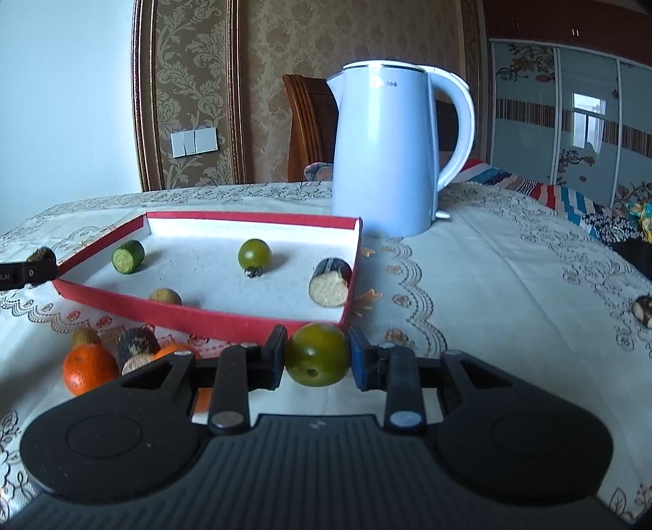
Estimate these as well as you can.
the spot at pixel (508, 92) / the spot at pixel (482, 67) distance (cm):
51.1
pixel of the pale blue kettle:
(383, 159)
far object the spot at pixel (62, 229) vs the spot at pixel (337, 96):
spot at pixel (62, 229)
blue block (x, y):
not in frame
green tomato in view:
yes
